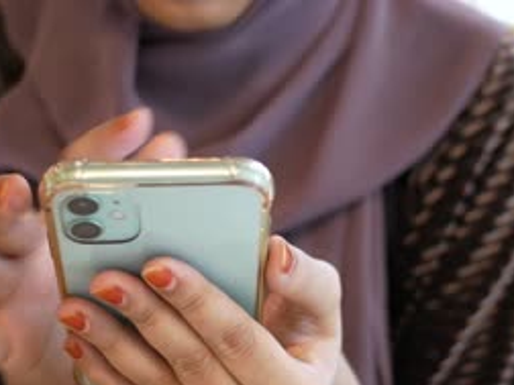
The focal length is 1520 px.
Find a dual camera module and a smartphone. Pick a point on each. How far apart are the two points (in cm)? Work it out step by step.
Dual camera module: pixel (100, 218), depth ≈ 53.5 cm
Smartphone: pixel (160, 221), depth ≈ 53.9 cm
Offset across the image ≈ 2.1 cm
Depth offset = 53.9 - 53.5 = 0.4 cm
Total distance = √(offset across the image² + depth offset²) = √(2.1² + 0.4²) = 2.1 cm
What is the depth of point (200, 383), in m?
0.606
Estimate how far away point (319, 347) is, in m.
0.629
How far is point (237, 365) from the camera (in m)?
0.594
